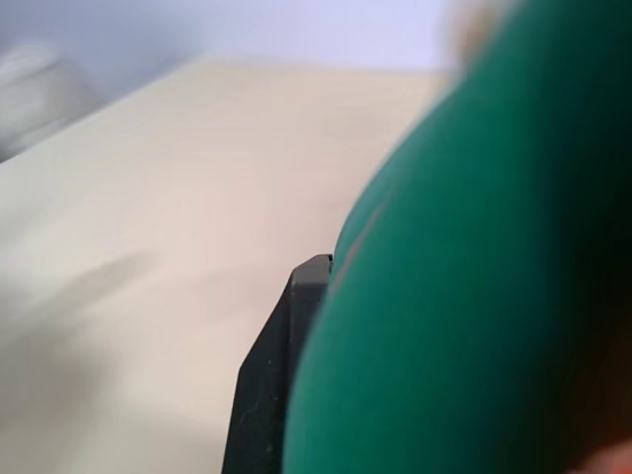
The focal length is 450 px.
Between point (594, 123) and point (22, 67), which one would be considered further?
point (22, 67)

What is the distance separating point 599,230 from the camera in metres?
0.066

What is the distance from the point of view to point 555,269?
0.063 meters

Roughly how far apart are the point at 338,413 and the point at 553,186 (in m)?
0.043

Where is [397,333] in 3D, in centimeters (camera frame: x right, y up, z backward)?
(1.0, -1.2, -5.6)

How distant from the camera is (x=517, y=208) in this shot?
0.062 meters

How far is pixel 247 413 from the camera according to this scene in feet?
0.215

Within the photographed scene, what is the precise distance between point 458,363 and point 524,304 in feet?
0.041

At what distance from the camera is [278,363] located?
0.235 feet

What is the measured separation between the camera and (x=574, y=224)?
6.4 cm

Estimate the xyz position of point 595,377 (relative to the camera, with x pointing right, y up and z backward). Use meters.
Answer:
(0.047, -0.023, -0.075)

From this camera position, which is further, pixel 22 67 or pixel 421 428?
pixel 22 67

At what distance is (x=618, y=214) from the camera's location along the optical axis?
6.5cm

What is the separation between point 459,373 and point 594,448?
0.126 ft

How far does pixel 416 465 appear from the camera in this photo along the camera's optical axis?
0.184ft

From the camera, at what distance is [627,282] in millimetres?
80

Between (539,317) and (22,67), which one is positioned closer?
(539,317)

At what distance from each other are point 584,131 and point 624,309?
0.036 meters

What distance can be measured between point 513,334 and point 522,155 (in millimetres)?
26

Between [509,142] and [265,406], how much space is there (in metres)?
0.053

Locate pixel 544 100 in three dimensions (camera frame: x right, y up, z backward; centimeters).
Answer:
(3.4, 2.1, -6.8)
